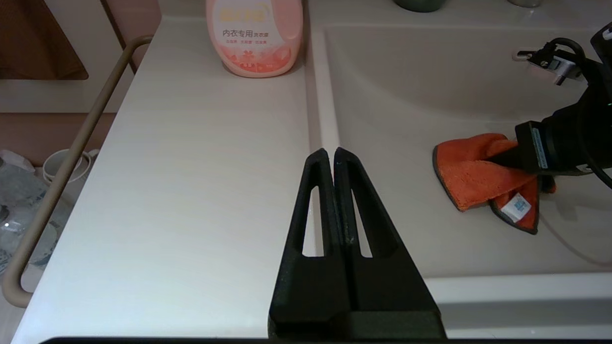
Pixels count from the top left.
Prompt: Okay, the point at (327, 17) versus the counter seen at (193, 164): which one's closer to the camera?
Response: counter seen at (193, 164)

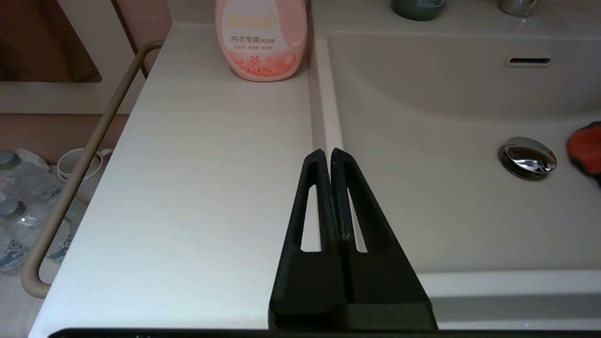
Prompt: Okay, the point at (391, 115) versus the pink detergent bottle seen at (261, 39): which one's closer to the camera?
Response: pink detergent bottle seen at (261, 39)

